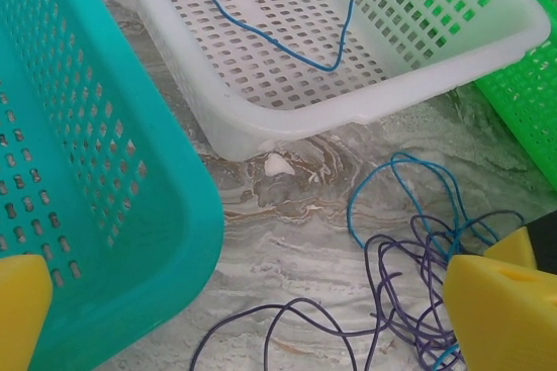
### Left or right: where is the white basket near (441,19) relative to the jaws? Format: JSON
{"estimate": "right"}

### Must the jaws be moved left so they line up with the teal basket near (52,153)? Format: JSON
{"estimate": true}

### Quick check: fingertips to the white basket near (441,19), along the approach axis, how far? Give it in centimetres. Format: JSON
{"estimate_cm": 25.8}

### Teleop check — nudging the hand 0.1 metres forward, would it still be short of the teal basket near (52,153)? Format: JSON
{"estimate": true}

